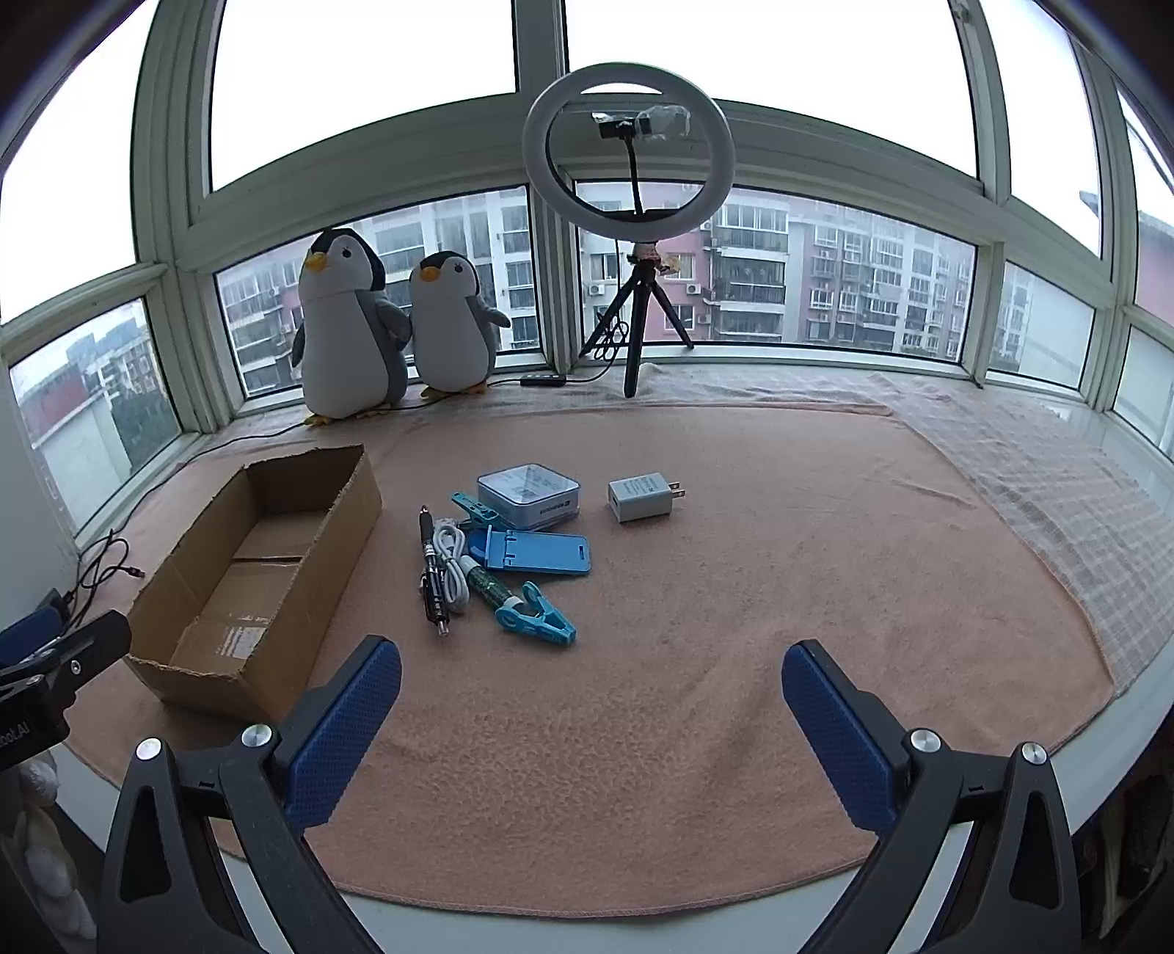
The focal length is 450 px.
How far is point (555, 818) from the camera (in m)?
0.185
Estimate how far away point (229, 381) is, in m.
0.671
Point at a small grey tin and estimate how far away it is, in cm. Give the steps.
Position in the image: (527, 495)
Edge pixels: (489, 507), (579, 486)
Apparent span = sqrt((579 - 489)**2 + (507 - 486)**2) = 92 px
True span ~ 7.6 cm
Distance = focal length * true span / apparent span = 450 * 7.6 / 92 = 37.2 cm
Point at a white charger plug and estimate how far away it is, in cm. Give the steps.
Position in the image: (642, 497)
Edge pixels: (609, 504), (676, 490)
Apparent span = sqrt((676 - 609)**2 + (504 - 490)**2) = 68 px
True span ~ 5.7 cm
Distance = focal length * true span / apparent span = 450 * 5.7 / 68 = 37.7 cm
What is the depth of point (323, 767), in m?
0.064
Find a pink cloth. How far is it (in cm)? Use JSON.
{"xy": [660, 719], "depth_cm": 23.0}
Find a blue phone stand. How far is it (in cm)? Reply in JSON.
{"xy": [538, 552], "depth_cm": 33.3}
